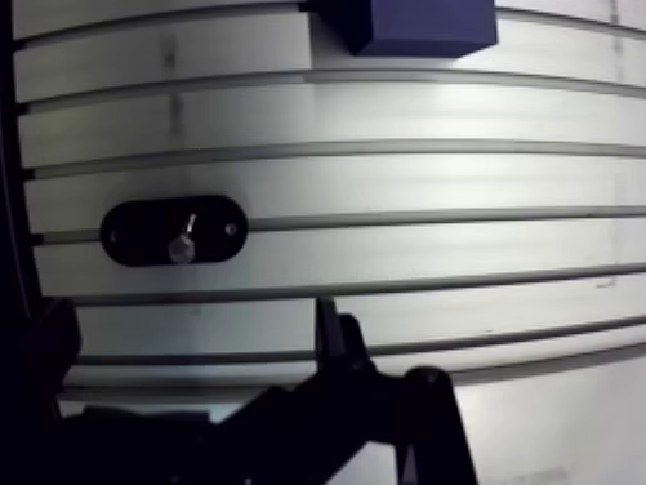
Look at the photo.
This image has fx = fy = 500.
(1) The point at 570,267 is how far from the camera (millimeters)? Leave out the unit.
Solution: 365
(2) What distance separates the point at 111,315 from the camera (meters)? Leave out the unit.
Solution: 0.344
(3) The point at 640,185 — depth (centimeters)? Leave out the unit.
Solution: 35.4
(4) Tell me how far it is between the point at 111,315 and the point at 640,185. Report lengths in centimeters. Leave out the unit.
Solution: 44.0
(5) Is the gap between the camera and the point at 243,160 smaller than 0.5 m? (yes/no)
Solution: Yes.
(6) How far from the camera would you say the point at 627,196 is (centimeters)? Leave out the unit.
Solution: 35.5
